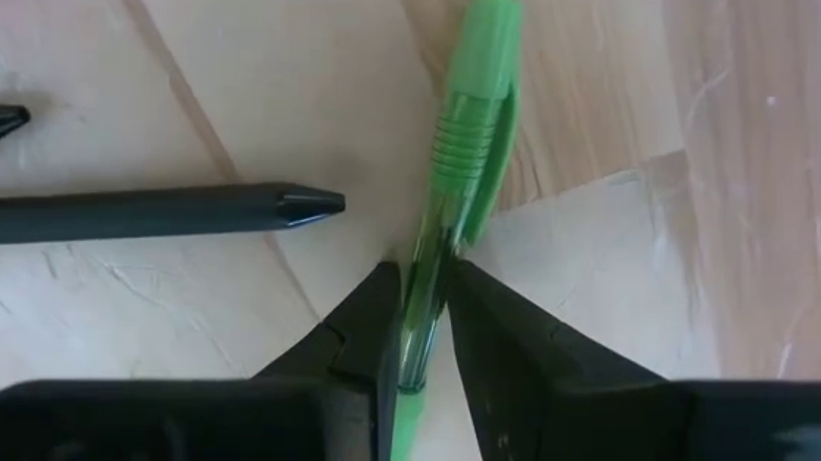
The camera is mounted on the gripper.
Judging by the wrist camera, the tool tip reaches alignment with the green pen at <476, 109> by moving up.
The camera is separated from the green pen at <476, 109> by 3.1 inches.
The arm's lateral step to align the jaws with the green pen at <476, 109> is 0.2 inches right.
